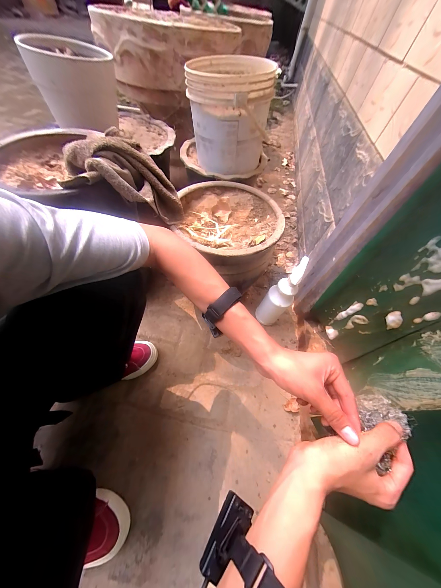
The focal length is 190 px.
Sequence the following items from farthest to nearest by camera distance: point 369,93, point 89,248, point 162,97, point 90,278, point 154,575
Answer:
point 162,97, point 369,93, point 154,575, point 90,278, point 89,248

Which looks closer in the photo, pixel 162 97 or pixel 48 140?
pixel 48 140

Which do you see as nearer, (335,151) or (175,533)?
(175,533)

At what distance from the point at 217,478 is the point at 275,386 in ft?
0.929

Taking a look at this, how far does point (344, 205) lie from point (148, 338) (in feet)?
2.546

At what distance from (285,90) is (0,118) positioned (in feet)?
8.113

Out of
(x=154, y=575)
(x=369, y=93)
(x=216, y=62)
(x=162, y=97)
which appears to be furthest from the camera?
(x=162, y=97)

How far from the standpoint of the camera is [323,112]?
3.179 ft

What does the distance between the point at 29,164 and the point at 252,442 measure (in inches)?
34.40

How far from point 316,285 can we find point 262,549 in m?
0.598

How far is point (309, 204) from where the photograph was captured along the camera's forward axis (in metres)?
0.941

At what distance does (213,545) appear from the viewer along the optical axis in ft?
0.696

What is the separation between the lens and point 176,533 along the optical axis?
0.453 metres

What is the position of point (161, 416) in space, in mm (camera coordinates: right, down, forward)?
(-169, 351, 557)

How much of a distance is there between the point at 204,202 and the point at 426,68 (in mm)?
552

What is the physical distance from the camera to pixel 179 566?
1.399ft

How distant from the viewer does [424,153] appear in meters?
0.338

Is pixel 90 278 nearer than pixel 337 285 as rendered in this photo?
Yes

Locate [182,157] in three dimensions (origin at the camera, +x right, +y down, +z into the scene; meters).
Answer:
(-0.127, -0.458, 0.655)

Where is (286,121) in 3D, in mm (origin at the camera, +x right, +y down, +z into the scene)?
(592, -1542, 1746)

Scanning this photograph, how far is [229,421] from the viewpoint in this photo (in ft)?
1.861

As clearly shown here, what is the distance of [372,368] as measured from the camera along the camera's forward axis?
43.2 cm

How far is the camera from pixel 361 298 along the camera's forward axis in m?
0.478
